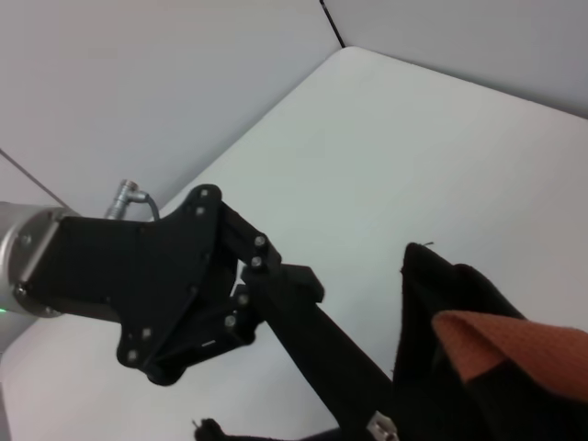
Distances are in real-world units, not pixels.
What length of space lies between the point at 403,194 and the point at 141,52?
0.35 m

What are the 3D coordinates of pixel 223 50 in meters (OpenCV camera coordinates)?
(-0.095, -0.213, 0.695)

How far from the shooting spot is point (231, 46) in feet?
2.29

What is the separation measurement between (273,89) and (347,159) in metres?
0.21

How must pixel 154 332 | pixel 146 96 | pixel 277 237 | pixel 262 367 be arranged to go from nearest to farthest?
pixel 154 332 < pixel 262 367 < pixel 277 237 < pixel 146 96

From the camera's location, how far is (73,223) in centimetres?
24.6

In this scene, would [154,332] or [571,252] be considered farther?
[571,252]

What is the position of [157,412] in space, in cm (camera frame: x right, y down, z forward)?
(-13.0, 17.4, 50.9)

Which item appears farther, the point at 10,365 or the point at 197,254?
the point at 10,365

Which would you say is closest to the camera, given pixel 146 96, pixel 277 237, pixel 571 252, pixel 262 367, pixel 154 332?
pixel 154 332

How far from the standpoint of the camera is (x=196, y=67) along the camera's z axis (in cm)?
68.5

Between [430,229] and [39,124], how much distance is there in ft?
1.44

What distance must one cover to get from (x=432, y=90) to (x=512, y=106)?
9.9 centimetres

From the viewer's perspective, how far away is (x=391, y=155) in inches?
22.67

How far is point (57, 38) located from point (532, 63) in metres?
0.48

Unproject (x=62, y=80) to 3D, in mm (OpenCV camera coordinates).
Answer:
(-260, -155, 613)

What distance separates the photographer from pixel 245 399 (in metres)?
0.47

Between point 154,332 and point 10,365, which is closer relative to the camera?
point 154,332

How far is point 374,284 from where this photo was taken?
0.48 m

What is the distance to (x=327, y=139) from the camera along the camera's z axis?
64.6 centimetres

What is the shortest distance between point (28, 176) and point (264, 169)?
267 mm

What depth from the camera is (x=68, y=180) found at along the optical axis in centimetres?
66.5

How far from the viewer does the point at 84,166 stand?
66.8 cm
